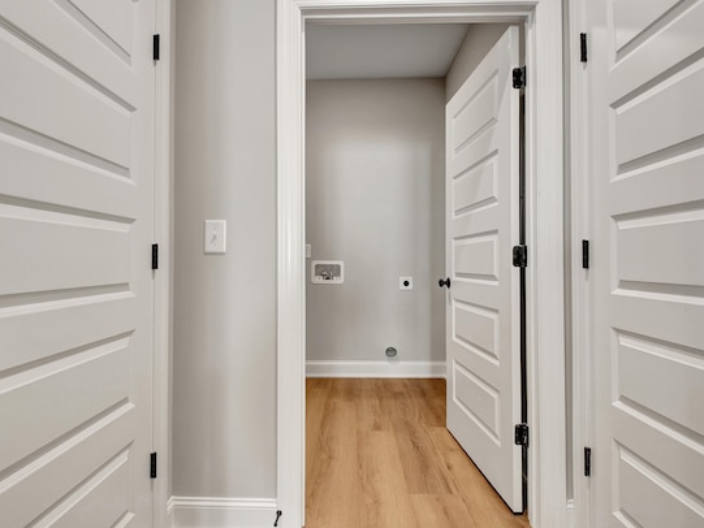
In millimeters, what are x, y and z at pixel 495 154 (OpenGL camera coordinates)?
(630, 487, -1807)

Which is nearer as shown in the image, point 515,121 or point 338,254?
point 515,121

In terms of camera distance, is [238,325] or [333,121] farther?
[333,121]

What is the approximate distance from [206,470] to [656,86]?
1.89m

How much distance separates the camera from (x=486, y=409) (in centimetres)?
186

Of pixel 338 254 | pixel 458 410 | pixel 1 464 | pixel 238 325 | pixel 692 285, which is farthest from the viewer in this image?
pixel 338 254

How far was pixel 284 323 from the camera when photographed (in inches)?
57.7

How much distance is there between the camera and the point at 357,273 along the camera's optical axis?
3.53 meters

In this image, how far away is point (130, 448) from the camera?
121 cm

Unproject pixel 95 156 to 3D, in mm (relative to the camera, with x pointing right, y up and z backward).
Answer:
(-690, 288, -1036)

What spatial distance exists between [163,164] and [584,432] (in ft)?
5.80

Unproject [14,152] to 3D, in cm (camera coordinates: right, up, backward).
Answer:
(-69, 23, -78)

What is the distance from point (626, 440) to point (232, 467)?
1317 mm

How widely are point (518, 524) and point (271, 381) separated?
1.09 m

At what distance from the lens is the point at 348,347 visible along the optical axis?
351cm

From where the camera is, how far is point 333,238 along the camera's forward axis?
353 centimetres

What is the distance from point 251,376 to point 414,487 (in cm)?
93

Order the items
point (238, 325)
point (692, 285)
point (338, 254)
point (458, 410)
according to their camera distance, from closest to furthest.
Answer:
point (692, 285), point (238, 325), point (458, 410), point (338, 254)

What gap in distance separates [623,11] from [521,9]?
1.30ft

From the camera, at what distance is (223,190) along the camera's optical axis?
1.49 metres

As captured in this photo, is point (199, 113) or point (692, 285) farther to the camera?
point (199, 113)

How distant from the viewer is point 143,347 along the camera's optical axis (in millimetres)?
1275

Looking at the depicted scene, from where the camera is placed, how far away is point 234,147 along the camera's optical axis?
1.50m
